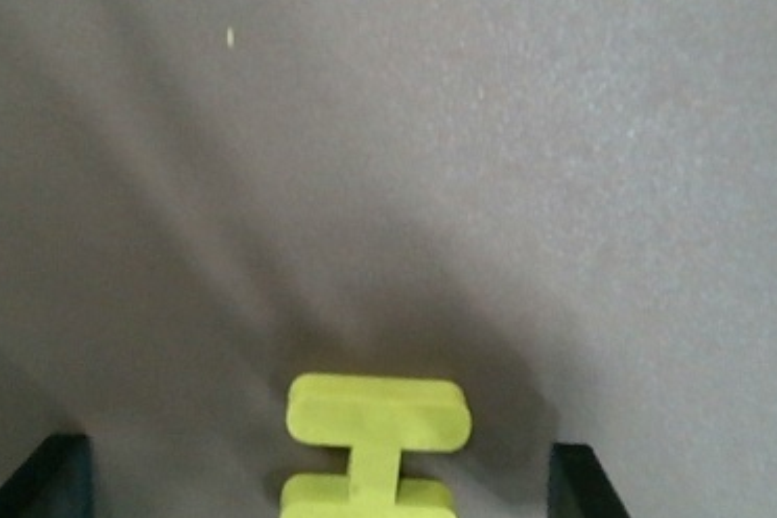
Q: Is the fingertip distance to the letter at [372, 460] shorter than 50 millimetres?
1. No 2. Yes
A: 2
